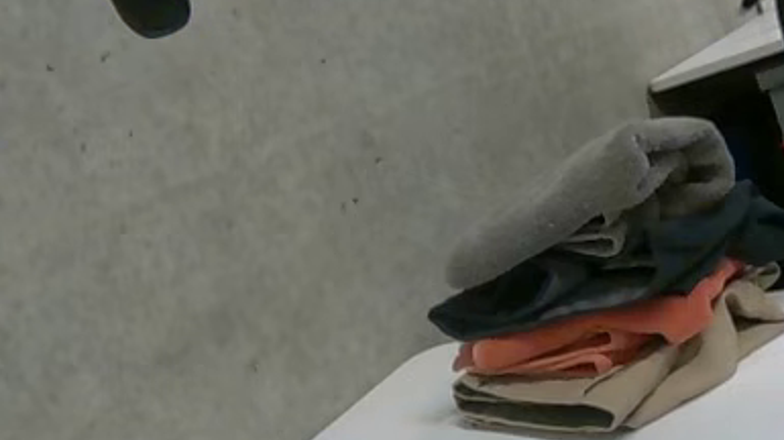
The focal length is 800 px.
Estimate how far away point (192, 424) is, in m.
0.76
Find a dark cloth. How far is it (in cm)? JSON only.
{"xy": [675, 253], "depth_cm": 59.1}
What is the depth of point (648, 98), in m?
1.77
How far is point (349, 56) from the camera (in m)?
1.04
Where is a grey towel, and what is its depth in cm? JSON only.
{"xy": [670, 161], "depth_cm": 61.0}
